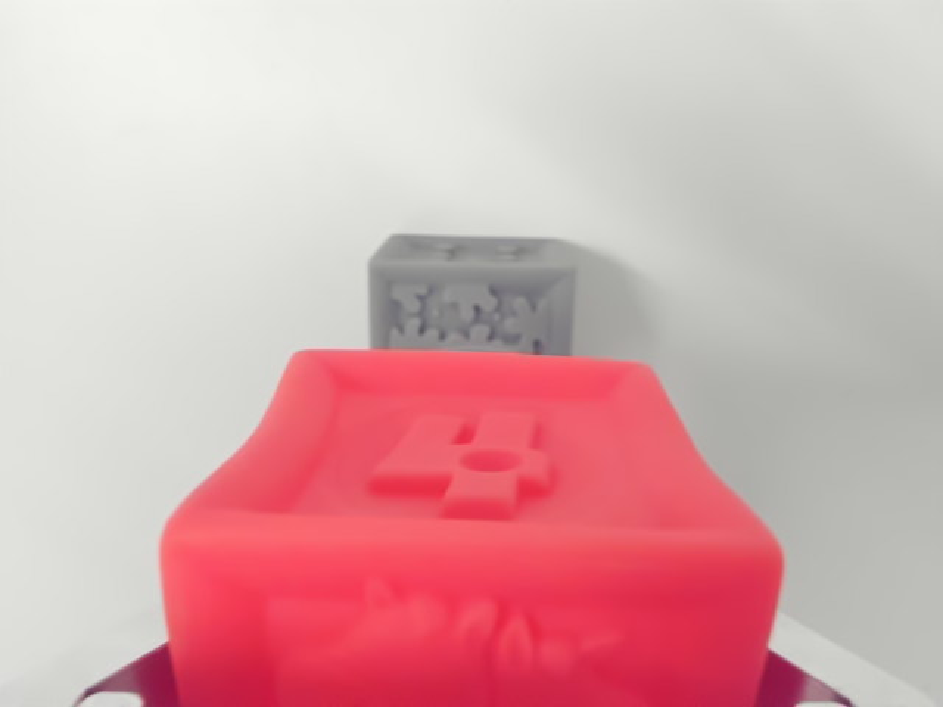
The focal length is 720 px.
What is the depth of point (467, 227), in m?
0.244
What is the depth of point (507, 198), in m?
0.242
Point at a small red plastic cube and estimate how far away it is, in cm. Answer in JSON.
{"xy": [414, 566], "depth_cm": 6.5}
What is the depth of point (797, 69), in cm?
23.1
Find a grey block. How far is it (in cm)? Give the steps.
Position in the image: (466, 293)
Endpoints: (370, 289), (572, 297)
Apparent span = sqrt((572 - 370)^2 + (297 - 289)^2) = 202 px
Real span: about 5.6 cm
Distance = focal length * real span / apparent span = 720 * 5.6 / 202 = 20.0 cm
